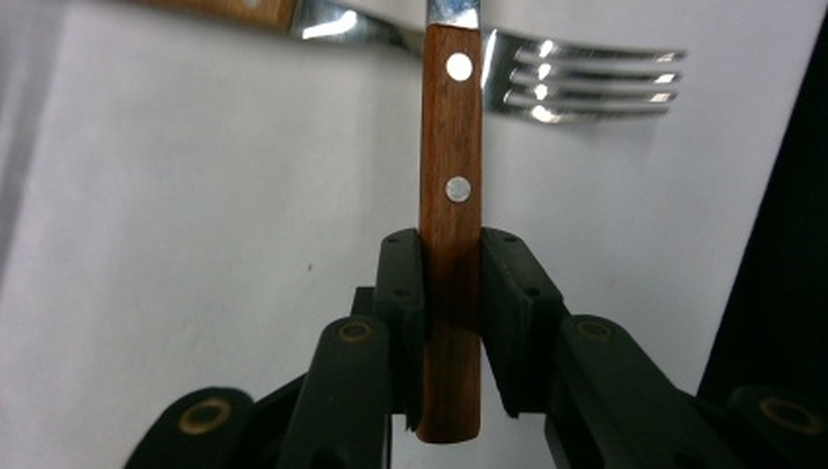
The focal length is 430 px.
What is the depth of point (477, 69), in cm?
8.5
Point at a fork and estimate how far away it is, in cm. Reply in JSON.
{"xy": [553, 81], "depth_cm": 12.3}
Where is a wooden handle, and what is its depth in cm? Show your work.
Pixel: (450, 159)
Edges: (449, 442), (452, 28)
Apparent span = sqrt((452 - 449)^2 + (442 - 28)^2) = 414 px
Actual span ≈ 8.4 cm
Distance from the camera = focal length * actual span / apparent span = 430 * 8.4 / 414 = 8.7 cm
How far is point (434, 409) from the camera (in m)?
0.087
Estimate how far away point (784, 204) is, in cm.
16.8
